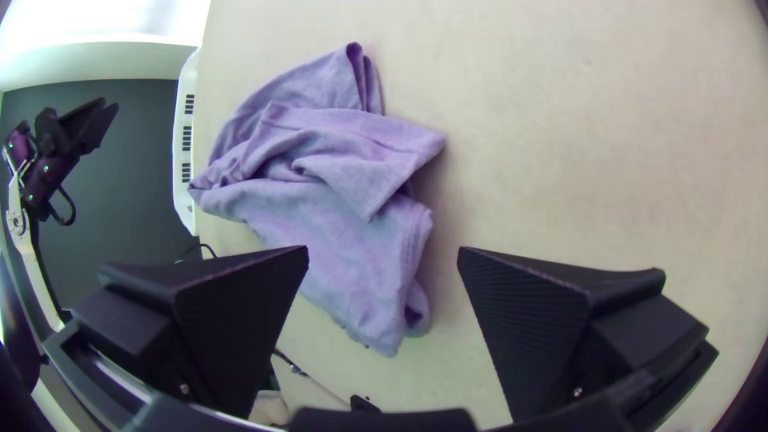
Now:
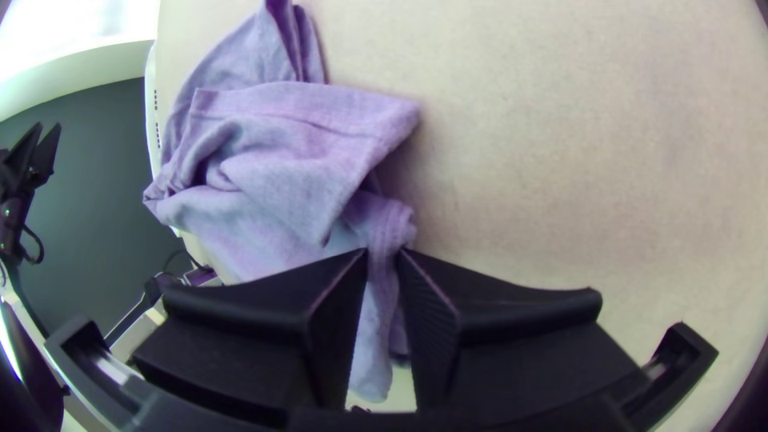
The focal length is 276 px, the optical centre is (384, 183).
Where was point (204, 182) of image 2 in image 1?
[264, 176]
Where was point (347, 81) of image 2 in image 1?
[398, 115]
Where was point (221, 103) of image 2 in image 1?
[291, 116]
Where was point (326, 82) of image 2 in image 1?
[383, 114]
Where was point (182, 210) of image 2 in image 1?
[240, 196]
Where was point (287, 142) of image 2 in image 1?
[357, 150]
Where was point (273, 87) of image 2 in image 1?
[343, 112]
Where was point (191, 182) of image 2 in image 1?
[251, 175]
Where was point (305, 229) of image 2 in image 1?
[361, 206]
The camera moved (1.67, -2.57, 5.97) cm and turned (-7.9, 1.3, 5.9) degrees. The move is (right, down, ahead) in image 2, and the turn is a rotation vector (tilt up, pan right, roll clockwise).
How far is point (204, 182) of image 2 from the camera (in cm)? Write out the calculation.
Same point in image 1: (264, 176)
Lens distortion: too large to triangulate
Depth by eye ≈ 17.4 cm
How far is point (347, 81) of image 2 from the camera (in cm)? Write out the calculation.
Same point in image 1: (398, 115)
Lens distortion: small
Without the rotation = (398, 115) rotated by (7.9, -1.3, -5.9) degrees = (383, 72)
Disparity in x = 383 − 347 = 36 px
Pixels from centre = 383 − 384 = -1 px
Depth = (focal length × move right − pixels from centre × move ahead) ÷ disparity = (276 × 1.67 − (-1) × 5.97) ÷ 36 = (460.92 − (-5.97)) ÷ 36 = 466.89 ÷ 36 = 13.0 cm
